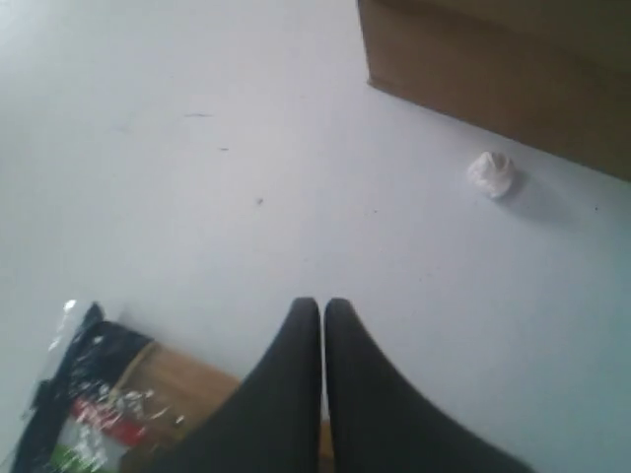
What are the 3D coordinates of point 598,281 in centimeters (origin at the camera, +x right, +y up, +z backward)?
(11.9, -2.8, -20.5)

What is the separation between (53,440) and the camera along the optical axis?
0.675 feet

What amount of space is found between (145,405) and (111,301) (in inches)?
2.53

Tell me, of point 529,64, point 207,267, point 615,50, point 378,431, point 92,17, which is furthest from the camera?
point 92,17

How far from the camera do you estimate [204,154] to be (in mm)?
250

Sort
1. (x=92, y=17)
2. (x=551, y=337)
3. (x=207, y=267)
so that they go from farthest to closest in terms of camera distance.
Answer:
(x=92, y=17)
(x=207, y=267)
(x=551, y=337)

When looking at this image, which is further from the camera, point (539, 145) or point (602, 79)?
point (539, 145)

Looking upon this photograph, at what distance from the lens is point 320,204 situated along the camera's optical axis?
0.23m

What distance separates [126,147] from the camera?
0.850 feet

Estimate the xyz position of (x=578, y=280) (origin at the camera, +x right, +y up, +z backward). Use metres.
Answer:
(0.111, -0.027, -0.207)

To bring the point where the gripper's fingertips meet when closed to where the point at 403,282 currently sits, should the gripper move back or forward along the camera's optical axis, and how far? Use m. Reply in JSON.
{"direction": "forward", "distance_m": 0.099}

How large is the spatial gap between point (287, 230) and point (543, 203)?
116mm

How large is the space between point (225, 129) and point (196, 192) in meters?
0.04

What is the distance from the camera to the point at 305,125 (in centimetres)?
24.5

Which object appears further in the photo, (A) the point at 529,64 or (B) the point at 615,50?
(A) the point at 529,64

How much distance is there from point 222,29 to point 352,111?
90 millimetres

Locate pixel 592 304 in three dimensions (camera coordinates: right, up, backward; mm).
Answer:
(115, -37, -204)

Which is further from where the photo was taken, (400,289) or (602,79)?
(400,289)

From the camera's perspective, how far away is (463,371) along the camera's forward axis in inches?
8.13

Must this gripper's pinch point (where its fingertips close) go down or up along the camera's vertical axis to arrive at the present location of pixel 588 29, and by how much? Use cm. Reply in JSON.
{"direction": "up", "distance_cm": 8.1}

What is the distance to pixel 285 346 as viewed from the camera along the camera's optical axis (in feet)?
0.31

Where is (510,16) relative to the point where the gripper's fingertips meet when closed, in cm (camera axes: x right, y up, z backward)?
(5.6, 8.9, -1.9)

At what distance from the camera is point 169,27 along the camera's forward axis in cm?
27.5

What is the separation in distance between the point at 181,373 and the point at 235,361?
25mm

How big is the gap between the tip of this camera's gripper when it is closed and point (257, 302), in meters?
0.11

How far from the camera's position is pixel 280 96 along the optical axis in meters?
0.25

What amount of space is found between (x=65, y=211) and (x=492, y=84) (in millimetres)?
215
